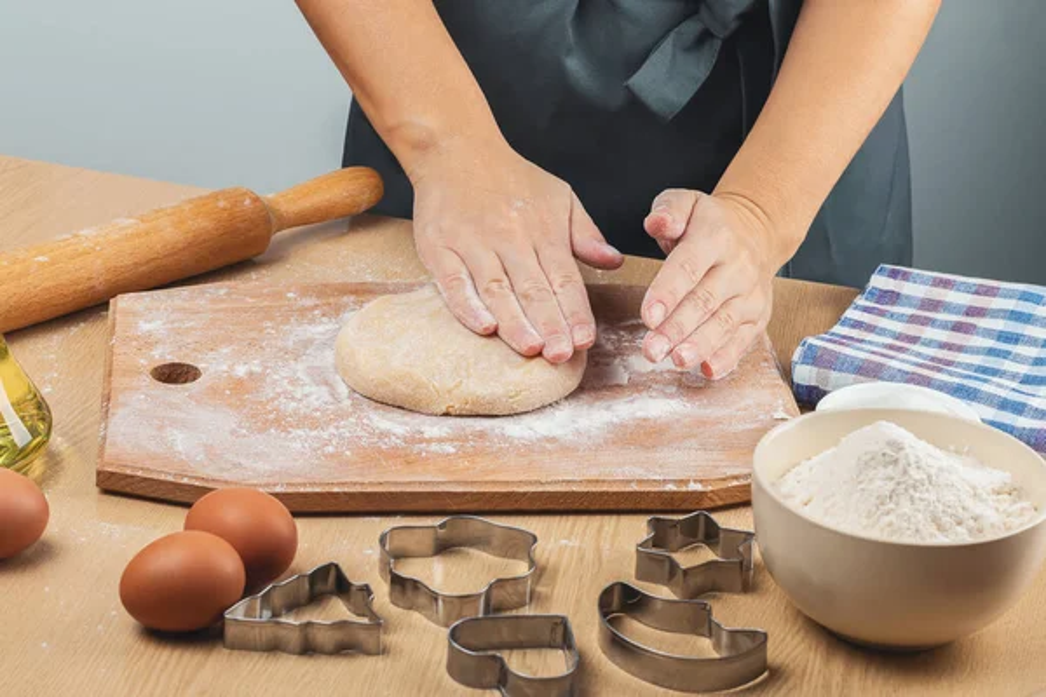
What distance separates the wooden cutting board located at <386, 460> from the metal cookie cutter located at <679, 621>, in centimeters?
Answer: 20 centimeters or so.
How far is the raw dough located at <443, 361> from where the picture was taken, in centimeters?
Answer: Roughly 115 centimeters.
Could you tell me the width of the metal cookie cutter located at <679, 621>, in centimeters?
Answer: Close to 4 centimeters.
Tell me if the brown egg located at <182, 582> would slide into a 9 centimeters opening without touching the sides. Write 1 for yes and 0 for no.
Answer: 1
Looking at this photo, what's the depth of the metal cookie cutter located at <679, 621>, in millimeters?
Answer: I'd estimate 970 millimeters.
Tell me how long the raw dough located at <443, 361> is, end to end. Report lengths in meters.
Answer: 0.14 meters end to end.
